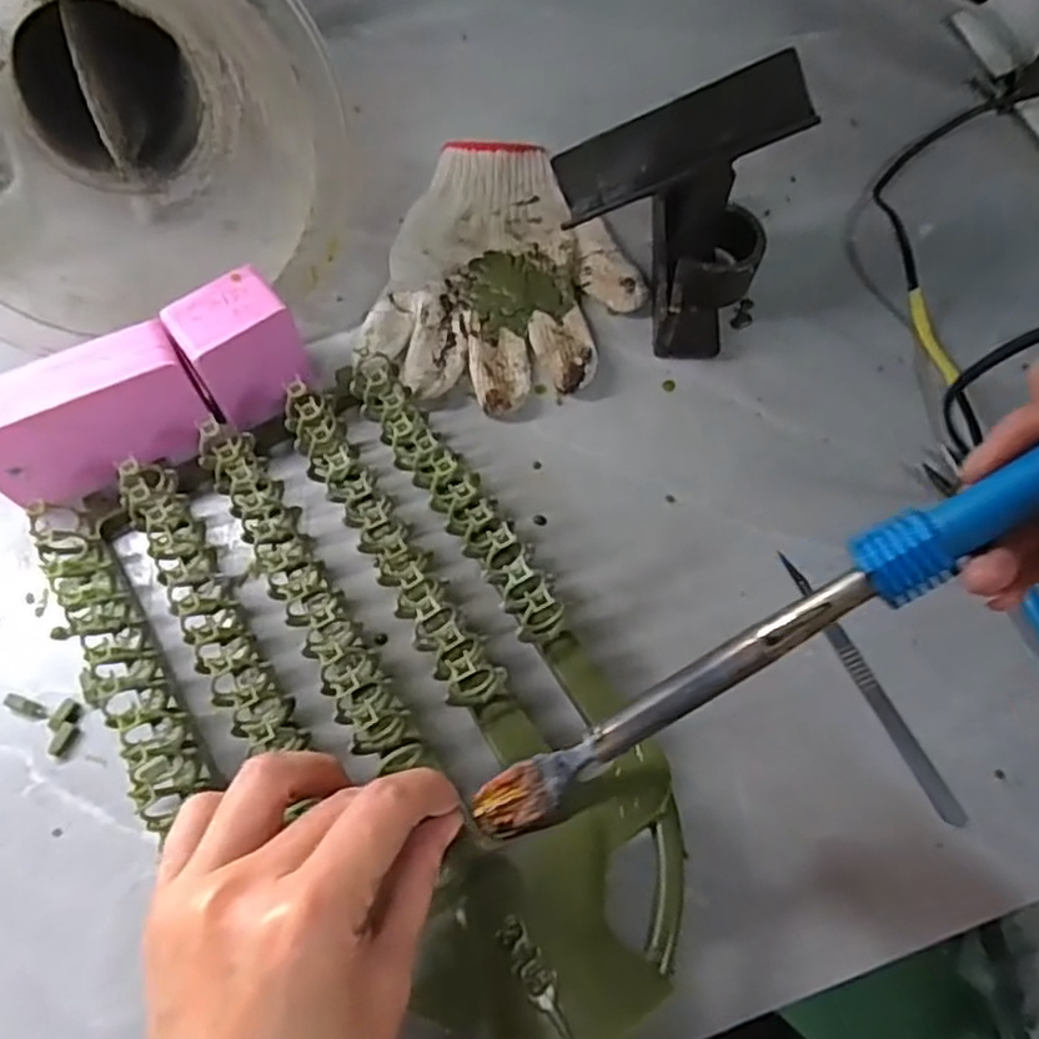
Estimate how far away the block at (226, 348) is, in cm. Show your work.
Edges: (205, 284), (282, 411)
Real size ≈ 7.9 cm
Size in pixels = √((282 - 205)² + (411 - 284)²) = 149 px
Focal length ≈ 800 px
Depth = focal length · real size / size in pixels = 800 · 7.9 / 149 = 42.4 cm
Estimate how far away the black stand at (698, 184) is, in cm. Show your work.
Edges: (565, 224), (813, 111)
Real size ≈ 15.1 cm
Size in pixels = √((813 - 565)² + (224 - 111)²) = 273 px
Depth = focal length · real size / size in pixels = 800 · 15.1 / 273 = 44.2 cm
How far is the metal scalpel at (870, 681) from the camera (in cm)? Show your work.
Edges: (781, 552), (960, 827)
Real size ≈ 16.0 cm
Size in pixels = √((960 - 781)² + (827 - 552)²) = 328 px
Depth = focal length · real size / size in pixels = 800 · 16.0 / 328 = 39.0 cm
